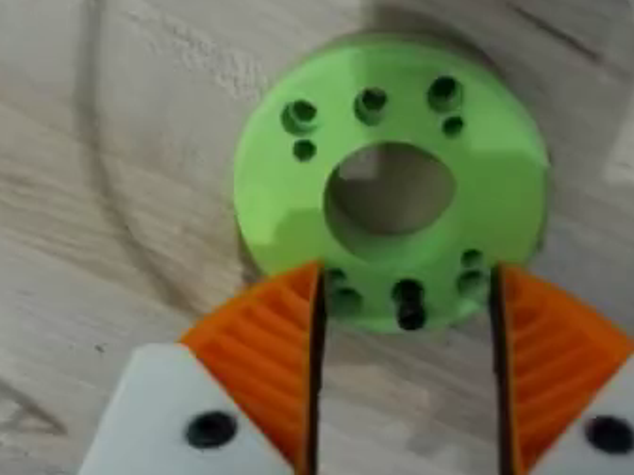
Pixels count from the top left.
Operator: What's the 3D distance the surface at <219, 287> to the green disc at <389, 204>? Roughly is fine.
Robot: 65 mm
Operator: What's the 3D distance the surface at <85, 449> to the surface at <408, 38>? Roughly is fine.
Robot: 200 mm
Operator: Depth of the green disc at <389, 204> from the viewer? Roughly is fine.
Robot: 209 mm
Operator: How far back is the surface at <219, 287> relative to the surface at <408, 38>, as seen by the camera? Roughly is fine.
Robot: 56 mm
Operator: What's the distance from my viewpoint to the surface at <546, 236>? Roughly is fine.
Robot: 210 mm
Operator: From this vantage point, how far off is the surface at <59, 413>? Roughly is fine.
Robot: 267 mm
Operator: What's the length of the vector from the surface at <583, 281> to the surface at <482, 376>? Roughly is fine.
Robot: 50 mm
